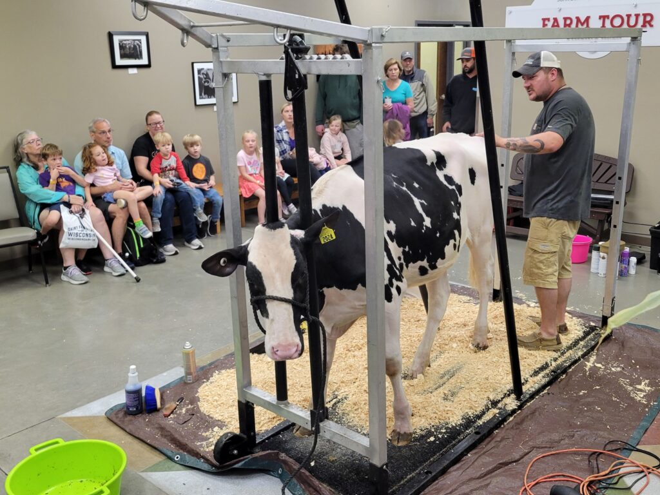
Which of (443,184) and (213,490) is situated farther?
(443,184)

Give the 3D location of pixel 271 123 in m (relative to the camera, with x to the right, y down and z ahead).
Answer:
(-0.25, -0.53, 2.74)

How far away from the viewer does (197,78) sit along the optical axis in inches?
320

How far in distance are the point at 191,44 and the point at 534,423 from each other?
6.17 metres

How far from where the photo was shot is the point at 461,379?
13.3ft

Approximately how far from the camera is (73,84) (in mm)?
6953

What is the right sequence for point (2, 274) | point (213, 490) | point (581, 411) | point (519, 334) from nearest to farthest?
point (213, 490) < point (581, 411) < point (519, 334) < point (2, 274)

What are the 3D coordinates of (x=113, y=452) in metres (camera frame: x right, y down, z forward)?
(-1.03, 0.97, 3.04)

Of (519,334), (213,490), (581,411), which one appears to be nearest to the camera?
(213,490)

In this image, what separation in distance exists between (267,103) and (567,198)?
7.83 ft

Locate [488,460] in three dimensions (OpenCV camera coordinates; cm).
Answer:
(80, 107, 323)

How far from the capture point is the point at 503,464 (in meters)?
3.20

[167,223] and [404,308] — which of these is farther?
[167,223]

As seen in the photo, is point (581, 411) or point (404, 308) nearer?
point (581, 411)

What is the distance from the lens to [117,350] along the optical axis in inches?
182

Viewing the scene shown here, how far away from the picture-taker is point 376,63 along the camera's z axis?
2.40 meters

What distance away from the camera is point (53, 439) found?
10.2ft

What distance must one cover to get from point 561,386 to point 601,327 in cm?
106

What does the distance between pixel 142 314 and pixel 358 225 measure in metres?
2.84

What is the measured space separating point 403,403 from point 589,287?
3047 millimetres

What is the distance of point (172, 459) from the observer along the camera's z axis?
3.28m

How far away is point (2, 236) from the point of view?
5.94 m

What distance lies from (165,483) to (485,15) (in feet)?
22.4
